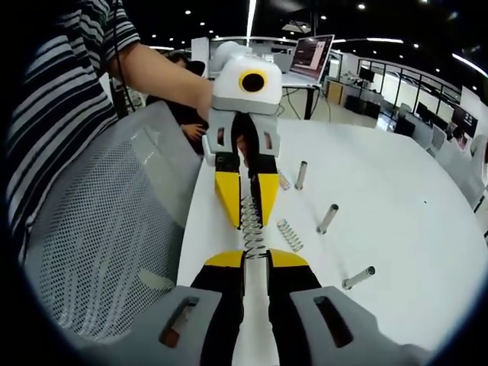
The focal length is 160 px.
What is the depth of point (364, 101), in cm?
353.2
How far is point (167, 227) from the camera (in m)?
0.222
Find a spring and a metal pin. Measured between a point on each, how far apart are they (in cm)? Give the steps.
Spring: pixel (252, 226), depth ≈ 12.8 cm
Metal pin: pixel (322, 228), depth ≈ 21.5 cm
Gap across the image ≈ 11.1 cm
Depth gap = 21.5 - 12.8 = 8.7 cm
Straight-line distance = sqrt(gap across the image^2 + depth gap^2) = sqrt(11.1^2 + 8.7^2) = 14.1 cm
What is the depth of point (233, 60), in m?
0.125
